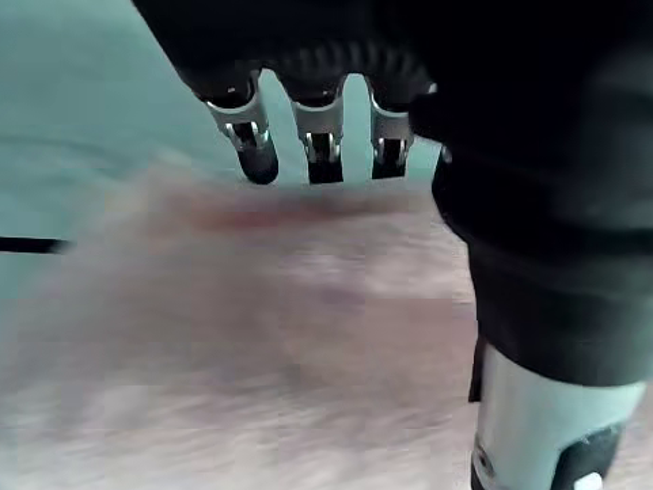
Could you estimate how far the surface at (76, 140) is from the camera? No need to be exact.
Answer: around 207mm
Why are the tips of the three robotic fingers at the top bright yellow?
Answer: They are not yellow; they are black.
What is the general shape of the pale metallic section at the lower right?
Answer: Roughly cylindrical.
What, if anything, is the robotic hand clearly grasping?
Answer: Nothing is clearly in its grasp.
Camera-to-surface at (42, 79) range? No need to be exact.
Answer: around 217mm
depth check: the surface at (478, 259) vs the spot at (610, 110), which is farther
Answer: the surface at (478, 259)
